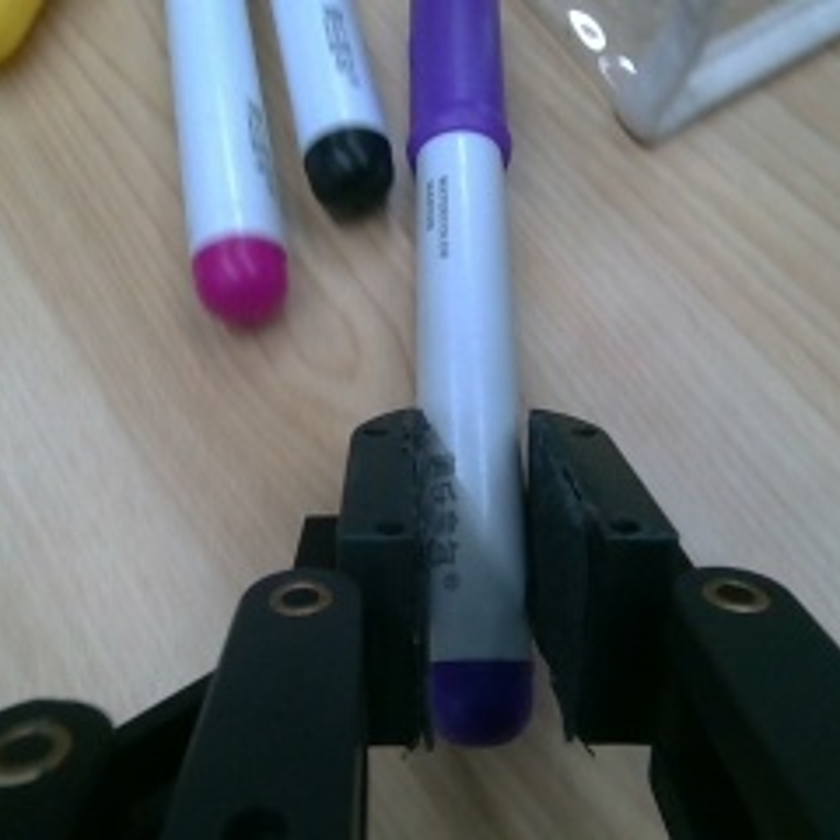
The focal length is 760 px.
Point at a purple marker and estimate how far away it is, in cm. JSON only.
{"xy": [467, 372], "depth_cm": 9.4}
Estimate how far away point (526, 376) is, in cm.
12.3
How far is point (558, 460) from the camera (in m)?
0.081
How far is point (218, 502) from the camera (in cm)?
11.4
